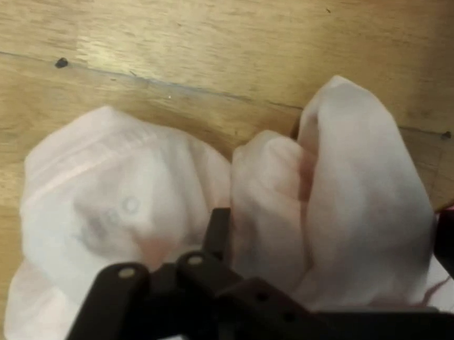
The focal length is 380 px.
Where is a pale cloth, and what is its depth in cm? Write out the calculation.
Location: (128, 182)
Endpoints: (23, 234), (425, 192)
Apparent size = √((425 − 23)² + (234 − 192)²) = 404 px
Physical size ≈ 14.8 cm
Depth = focal length × physical size / apparent size = 380 × 14.8 / 404 = 13.9 cm
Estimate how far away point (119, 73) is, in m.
0.199
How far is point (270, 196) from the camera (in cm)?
14.8
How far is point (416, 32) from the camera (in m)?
0.213
